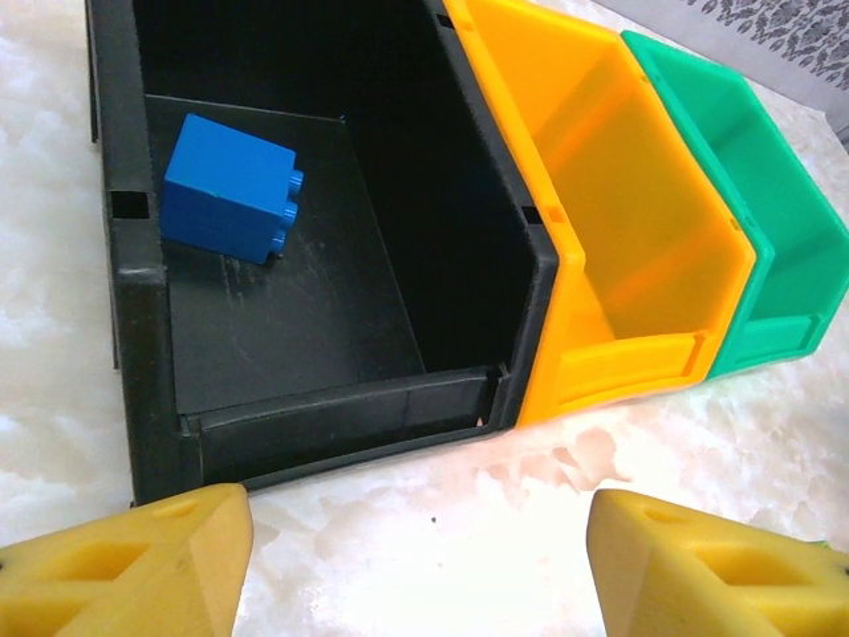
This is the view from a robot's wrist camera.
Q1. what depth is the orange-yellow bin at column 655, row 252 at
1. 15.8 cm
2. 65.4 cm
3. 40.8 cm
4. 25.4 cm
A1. 4

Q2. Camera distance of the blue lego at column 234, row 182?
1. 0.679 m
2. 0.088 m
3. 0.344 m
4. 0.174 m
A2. 4

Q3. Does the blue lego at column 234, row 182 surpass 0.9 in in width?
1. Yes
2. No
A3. 1

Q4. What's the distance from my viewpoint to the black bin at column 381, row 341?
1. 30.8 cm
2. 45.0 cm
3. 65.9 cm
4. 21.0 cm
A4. 4

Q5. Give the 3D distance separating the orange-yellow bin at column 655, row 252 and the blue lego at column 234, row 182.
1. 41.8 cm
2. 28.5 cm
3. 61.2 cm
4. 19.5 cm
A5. 4

